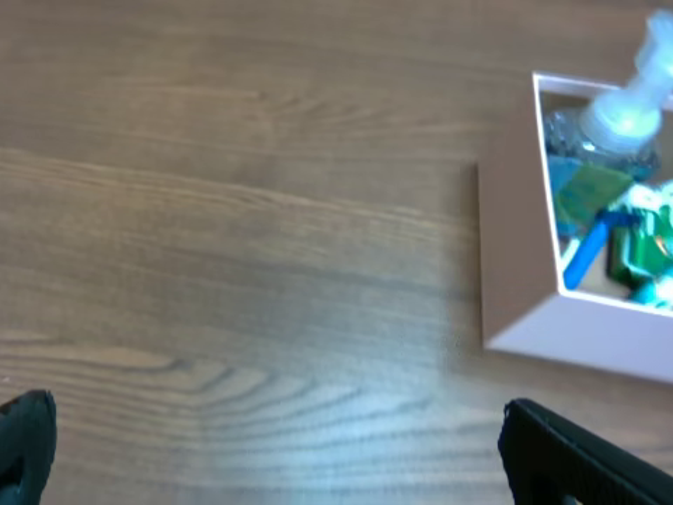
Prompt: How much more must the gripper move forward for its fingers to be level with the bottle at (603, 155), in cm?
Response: 22.7cm.

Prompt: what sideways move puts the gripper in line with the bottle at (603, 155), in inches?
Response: 8.4in to the right.

